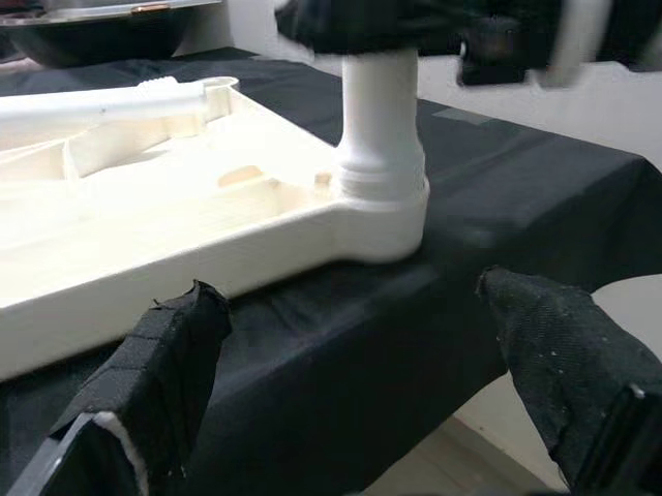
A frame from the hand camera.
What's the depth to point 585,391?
Approximately 6.7 centimetres.
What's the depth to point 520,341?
Approximately 8.7 centimetres.
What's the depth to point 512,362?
Approximately 9.0 centimetres.
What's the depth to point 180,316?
Approximately 7.9 centimetres.
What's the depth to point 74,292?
Approximately 17.4 centimetres.
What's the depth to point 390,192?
Approximately 22.8 centimetres.
